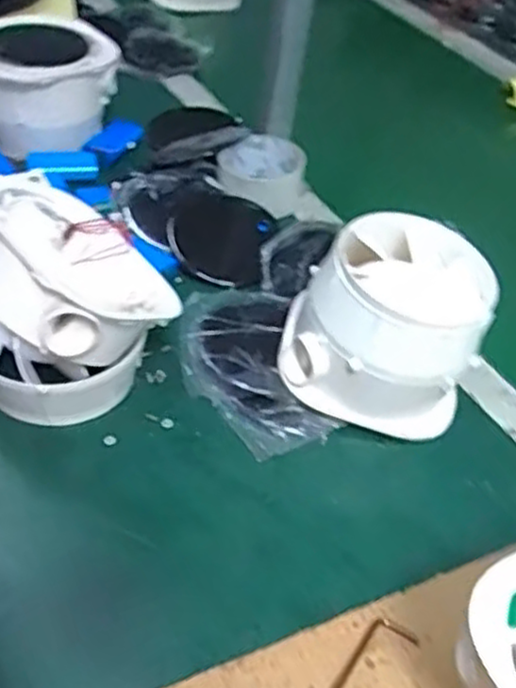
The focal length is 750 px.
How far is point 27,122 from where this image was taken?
77.8cm

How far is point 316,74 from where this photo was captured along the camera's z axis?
4.979 feet

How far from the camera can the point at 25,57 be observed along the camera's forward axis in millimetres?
807

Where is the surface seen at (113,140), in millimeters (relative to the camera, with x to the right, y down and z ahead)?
(-154, -216, 808)

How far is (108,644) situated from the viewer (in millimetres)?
453

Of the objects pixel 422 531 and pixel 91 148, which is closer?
pixel 422 531

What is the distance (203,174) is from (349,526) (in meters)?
0.400

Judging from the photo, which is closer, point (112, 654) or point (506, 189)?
point (112, 654)

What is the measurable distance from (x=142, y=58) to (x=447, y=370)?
0.692 metres

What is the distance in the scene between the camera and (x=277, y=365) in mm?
566

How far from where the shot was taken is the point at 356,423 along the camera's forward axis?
1.807ft

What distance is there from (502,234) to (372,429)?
2.238ft

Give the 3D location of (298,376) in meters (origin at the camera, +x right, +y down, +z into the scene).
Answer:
(0.030, 0.024, 0.550)

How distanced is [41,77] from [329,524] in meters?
0.527

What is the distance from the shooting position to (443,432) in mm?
562

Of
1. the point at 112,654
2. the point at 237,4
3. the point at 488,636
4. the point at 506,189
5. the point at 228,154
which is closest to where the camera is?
the point at 488,636

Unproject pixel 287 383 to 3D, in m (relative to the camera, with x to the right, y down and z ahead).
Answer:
(0.021, 0.029, 0.552)

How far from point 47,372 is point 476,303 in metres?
0.307

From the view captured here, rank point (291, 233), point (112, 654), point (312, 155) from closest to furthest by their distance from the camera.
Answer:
point (112, 654) → point (291, 233) → point (312, 155)

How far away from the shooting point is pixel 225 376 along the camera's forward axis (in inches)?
22.07

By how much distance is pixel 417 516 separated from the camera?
0.505m

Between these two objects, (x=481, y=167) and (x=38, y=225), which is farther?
(x=481, y=167)

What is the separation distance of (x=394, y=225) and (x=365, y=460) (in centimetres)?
17.8
